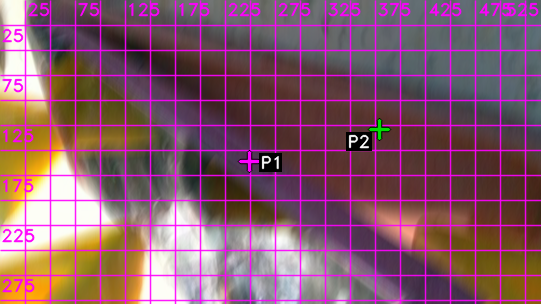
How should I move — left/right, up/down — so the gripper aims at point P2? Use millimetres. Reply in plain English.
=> 20 mm right and 27 mm up should do it.
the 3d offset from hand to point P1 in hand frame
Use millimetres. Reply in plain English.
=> Travel 5 mm left, 26 mm up and 5 mm back.
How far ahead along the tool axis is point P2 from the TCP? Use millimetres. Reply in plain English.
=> Estimated 6 mm.
